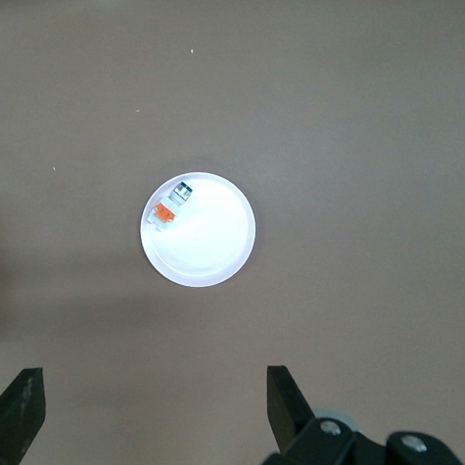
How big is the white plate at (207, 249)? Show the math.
True span ≈ 18.6 cm
Edges: (198, 172), (198, 287)
Span in the image = 287 − 172 = 115 px
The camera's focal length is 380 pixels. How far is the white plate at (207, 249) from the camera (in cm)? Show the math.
Distance = focal length × true span / span in the image = 380 × 18.6 / 115 = 61.5 cm
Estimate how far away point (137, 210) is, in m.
0.63
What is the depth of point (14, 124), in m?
0.62
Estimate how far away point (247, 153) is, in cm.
61.7
